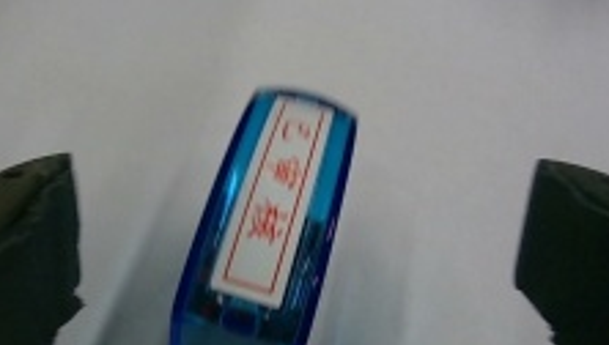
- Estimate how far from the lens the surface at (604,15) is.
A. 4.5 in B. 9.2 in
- B. 9.2 in
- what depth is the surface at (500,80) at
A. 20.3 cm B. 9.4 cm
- A. 20.3 cm
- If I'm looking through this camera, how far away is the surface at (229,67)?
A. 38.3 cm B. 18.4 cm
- B. 18.4 cm
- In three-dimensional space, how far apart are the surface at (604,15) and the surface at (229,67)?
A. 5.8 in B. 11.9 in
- A. 5.8 in
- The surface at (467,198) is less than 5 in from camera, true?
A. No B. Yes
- A. No
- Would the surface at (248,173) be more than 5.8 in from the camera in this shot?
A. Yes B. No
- B. No
